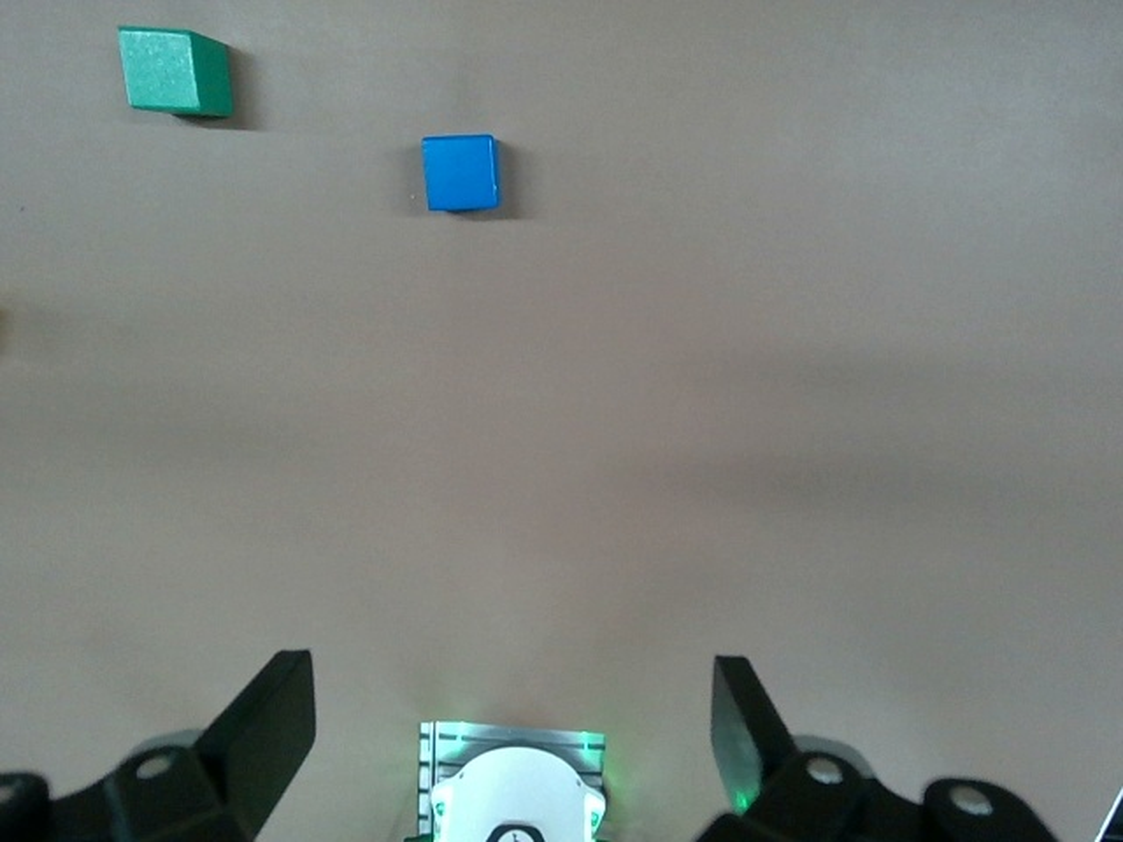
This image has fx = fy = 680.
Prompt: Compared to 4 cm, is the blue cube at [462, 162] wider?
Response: Yes.

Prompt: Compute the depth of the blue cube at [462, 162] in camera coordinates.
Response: Approx. 47.5 cm.

